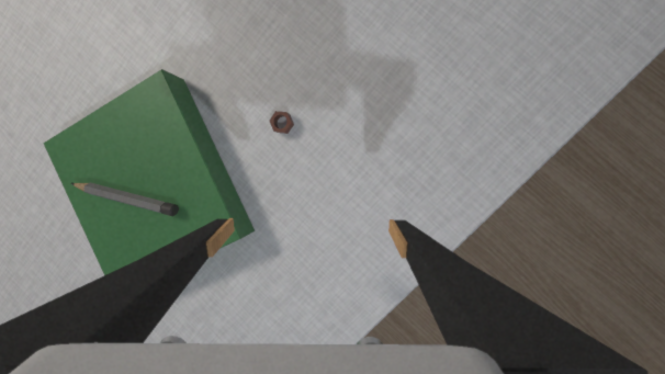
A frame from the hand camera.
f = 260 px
**Question:** So how far away from us is the pencil at pixel (128, 199) in this picture?
**Answer:** Approximately 19.8 centimetres

**Question:** Camera distance of the nut at pixel (275, 120)?
**Answer:** Approximately 20.8 centimetres

**Question:** What is the depth value of pixel (160, 195)?
**Answer:** Approximately 20.3 centimetres

**Question:** Could you estimate how far pixel (328, 103) is from the camera?
**Answer:** Approximately 20.6 centimetres

**Question:** How far into the scene is pixel (500, 23), counting from the camera?
**Answer:** Approximately 18.5 centimetres

**Question:** Quick one: depth of the box at pixel (147, 162)?
**Answer:** Approximately 20.3 centimetres

